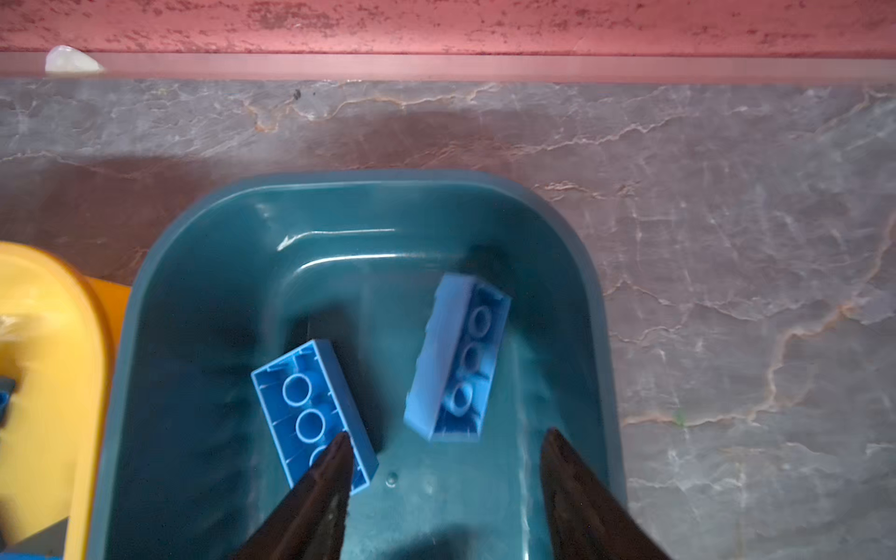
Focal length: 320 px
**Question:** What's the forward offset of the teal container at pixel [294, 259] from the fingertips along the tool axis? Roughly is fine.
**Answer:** 84 millimetres

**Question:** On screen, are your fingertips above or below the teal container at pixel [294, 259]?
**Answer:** below

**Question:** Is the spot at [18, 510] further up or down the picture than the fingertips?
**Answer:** down

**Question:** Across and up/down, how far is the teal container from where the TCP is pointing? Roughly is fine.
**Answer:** 73 millimetres to the left, 21 millimetres up

